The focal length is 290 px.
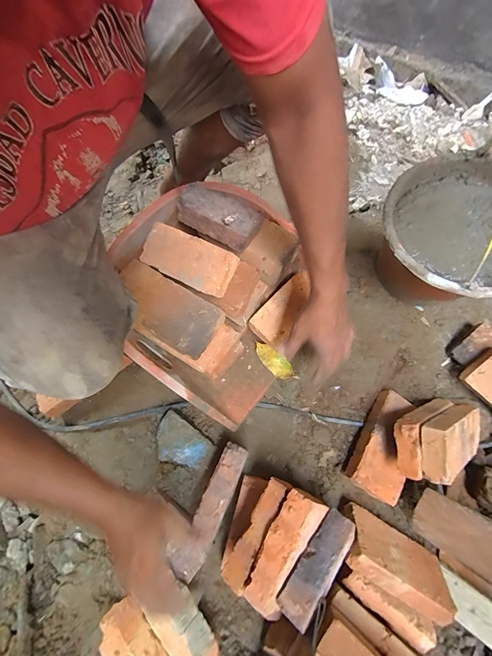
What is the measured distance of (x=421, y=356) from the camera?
2.177 ft

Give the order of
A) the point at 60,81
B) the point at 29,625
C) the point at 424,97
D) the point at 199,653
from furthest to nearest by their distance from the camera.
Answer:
the point at 424,97, the point at 29,625, the point at 199,653, the point at 60,81

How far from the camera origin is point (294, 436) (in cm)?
61.6

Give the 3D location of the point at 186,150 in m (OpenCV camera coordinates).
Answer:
(-0.119, -0.357, 0.591)

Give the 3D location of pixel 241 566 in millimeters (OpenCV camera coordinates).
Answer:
(-6, 349, 431)

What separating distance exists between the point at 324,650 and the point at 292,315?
477 mm

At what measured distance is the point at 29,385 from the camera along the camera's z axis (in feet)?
1.004

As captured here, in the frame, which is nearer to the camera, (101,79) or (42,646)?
(101,79)

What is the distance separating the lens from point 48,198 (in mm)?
303

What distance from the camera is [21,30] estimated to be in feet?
0.641

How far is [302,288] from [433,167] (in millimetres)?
326

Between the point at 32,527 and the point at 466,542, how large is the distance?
77.7 centimetres

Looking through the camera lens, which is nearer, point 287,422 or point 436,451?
point 436,451

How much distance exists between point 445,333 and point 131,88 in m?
0.742

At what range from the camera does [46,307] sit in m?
0.288

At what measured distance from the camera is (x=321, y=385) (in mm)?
629

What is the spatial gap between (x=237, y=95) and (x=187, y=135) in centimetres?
17.6

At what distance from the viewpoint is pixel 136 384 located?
642mm

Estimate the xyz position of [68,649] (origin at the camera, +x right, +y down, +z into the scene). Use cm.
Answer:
(-31.0, 56.0, 51.3)

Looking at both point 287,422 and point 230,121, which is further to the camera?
point 287,422

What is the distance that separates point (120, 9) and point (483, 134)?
114.9 centimetres

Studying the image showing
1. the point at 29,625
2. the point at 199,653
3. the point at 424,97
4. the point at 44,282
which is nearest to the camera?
the point at 44,282

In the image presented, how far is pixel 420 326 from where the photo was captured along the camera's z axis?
0.674 m
